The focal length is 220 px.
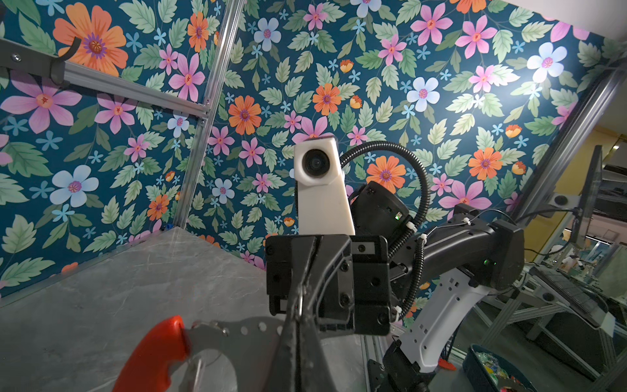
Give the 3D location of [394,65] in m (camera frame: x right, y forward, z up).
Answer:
(0.280, 0.647, 0.369)

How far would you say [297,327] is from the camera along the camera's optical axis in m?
0.081

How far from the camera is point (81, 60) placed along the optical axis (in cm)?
39.1

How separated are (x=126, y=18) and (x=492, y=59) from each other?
88.9cm

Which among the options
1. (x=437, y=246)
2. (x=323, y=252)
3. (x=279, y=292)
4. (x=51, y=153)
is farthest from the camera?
(x=51, y=153)

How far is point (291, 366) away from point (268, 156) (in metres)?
0.728

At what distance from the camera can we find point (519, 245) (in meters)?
0.342

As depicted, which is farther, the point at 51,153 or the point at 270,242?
the point at 51,153

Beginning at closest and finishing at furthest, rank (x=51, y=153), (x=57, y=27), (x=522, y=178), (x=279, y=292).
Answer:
(x=279, y=292) → (x=57, y=27) → (x=51, y=153) → (x=522, y=178)

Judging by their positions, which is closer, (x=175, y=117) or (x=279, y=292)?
(x=279, y=292)

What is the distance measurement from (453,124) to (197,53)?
77.5cm

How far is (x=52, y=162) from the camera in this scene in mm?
409

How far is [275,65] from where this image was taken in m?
0.706

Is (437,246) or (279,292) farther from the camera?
(437,246)

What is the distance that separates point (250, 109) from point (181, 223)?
476 millimetres

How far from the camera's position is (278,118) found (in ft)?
2.403

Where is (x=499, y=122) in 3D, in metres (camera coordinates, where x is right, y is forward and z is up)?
(0.571, 0.627, 0.205)

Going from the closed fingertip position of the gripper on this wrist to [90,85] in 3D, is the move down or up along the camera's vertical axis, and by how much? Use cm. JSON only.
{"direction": "up", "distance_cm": 24.1}

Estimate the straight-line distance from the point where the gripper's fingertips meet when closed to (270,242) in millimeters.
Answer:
98

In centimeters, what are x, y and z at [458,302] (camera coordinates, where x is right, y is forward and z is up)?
(28.6, 39.6, -17.6)

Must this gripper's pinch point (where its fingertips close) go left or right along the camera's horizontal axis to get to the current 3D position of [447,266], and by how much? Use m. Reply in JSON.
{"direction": "right", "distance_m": 0.222}

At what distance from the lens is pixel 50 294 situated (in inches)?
16.85

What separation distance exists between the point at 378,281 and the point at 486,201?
0.716m

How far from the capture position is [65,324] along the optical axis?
0.393 meters

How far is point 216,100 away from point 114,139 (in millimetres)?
337

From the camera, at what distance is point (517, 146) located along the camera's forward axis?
2.068ft

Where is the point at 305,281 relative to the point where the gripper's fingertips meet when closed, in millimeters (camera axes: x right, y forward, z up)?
(3, 28, 8)
